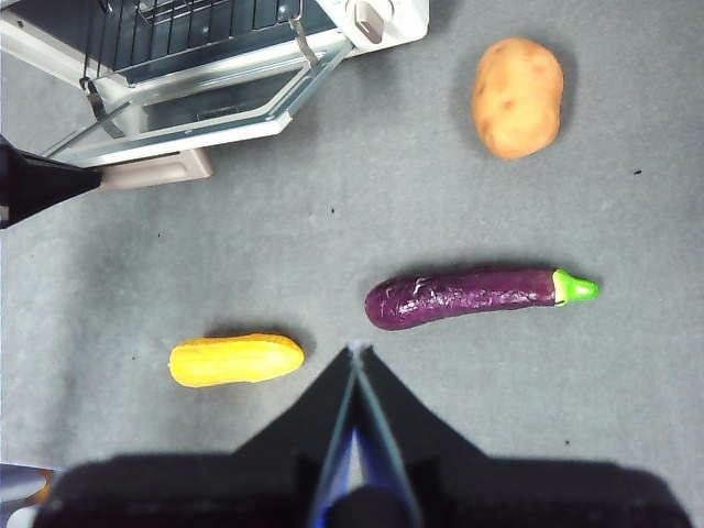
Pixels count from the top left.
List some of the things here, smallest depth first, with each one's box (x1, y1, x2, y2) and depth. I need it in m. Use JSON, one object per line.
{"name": "brown potato", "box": [472, 37, 563, 158], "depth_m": 0.354}
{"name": "purple eggplant", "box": [365, 266, 598, 330], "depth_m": 0.377}
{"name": "yellow corn cob", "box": [168, 334, 304, 387], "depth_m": 0.446}
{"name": "white toaster oven", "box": [0, 0, 429, 167], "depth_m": 0.504}

